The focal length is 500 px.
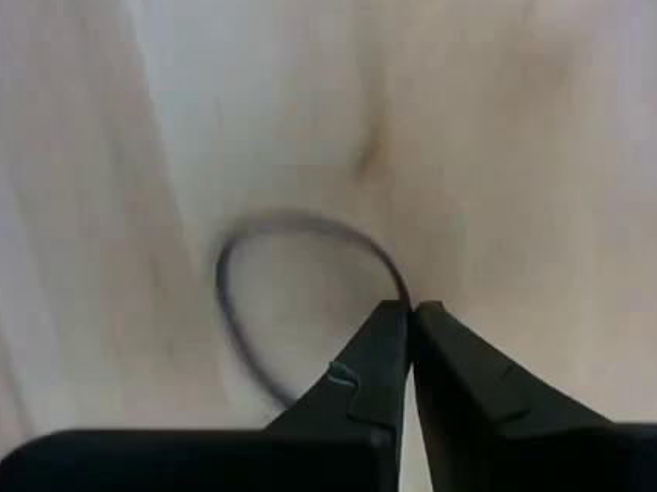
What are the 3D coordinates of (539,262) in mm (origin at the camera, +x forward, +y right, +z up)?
(110, 48, -4)

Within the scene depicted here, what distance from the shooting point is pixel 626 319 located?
0.11 m

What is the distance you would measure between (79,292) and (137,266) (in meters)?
0.01

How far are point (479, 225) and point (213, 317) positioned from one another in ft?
0.21

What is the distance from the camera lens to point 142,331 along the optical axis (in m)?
0.12

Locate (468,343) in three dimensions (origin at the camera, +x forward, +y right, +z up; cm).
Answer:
(8.2, 2.3, -1.6)

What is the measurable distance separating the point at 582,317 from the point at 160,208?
9.8 cm

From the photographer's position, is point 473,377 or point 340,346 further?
point 340,346

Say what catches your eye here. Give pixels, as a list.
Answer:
- thin black rubber band (282,300)

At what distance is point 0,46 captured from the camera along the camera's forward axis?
10.5cm

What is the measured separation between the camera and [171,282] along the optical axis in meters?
0.11

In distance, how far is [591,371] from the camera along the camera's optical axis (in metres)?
0.12

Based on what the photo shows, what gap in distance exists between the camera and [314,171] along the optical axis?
0.11m

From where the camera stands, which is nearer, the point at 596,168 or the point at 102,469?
the point at 102,469

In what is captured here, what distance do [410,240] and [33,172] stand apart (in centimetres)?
8.1

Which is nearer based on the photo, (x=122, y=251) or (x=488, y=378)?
(x=488, y=378)

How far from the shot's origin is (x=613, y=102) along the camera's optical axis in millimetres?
102

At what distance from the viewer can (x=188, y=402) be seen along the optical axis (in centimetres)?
11.9
